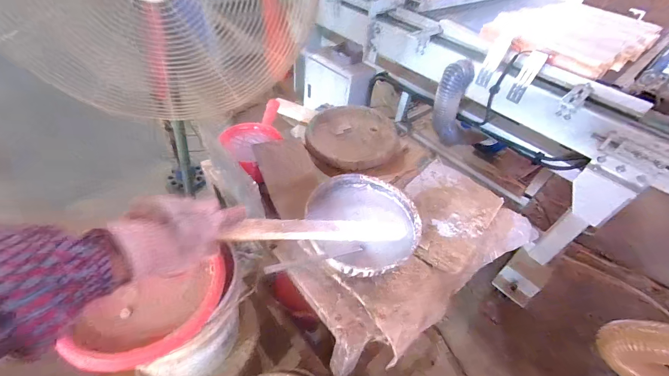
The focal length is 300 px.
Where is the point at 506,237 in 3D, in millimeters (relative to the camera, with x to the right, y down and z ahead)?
(515, 149, 906)

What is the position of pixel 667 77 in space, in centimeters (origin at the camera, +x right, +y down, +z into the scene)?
(128.2, -42.4, 116.4)

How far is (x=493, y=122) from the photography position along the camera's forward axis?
50.62 inches

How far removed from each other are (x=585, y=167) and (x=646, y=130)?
0.603ft

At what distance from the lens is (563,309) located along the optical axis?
133.9 cm

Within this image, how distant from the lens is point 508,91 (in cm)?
112.4

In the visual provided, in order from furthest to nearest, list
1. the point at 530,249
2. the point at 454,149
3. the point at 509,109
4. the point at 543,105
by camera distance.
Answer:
the point at 454,149 > the point at 530,249 > the point at 509,109 > the point at 543,105

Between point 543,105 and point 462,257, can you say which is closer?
point 462,257

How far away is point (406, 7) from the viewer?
1.427 metres

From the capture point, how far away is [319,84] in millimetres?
1712

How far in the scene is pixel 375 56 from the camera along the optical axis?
150.3cm

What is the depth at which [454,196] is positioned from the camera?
35.12 inches

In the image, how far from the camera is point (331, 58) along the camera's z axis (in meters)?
1.630

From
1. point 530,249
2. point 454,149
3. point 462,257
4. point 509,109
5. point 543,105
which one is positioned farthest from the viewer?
point 454,149

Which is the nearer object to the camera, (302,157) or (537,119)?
(302,157)

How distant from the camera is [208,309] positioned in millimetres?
572

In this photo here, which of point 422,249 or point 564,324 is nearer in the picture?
point 422,249

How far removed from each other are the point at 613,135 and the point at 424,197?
0.669 m

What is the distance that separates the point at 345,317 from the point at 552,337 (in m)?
1.299

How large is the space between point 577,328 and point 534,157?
0.769 metres

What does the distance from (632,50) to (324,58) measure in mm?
1311

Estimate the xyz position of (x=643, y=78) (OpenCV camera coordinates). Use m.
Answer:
(1.281, -0.454, 1.252)

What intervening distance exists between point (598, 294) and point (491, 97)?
1357 mm
